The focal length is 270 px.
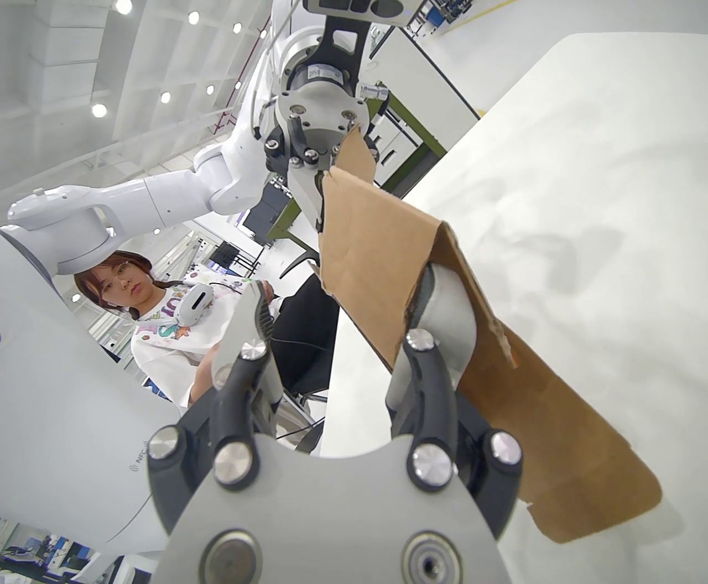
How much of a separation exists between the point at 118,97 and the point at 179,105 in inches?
49.50

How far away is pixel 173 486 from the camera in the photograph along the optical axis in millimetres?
57

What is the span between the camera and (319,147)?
19.7cm

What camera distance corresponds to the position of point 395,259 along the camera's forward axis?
0.351 ft

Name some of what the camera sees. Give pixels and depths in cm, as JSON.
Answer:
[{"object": "carton", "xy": [381, 249], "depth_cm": 11.3}]

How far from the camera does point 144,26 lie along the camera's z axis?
3449 millimetres

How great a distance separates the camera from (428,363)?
0.078m

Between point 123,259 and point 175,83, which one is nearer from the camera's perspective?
point 123,259

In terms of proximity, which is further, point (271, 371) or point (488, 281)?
point (488, 281)

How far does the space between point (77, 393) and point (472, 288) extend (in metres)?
0.459

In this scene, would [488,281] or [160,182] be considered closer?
[488,281]

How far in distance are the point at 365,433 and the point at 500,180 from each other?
1.202ft

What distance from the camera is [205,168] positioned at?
1.410ft

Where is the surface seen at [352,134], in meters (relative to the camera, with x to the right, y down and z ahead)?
(0.002, -0.099, 0.184)

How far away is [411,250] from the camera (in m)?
0.098

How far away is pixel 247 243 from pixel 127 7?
145.15 inches

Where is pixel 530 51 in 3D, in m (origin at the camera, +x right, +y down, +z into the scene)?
(1.043, -1.299, 1.422)

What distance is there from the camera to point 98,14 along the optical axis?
301.8 cm
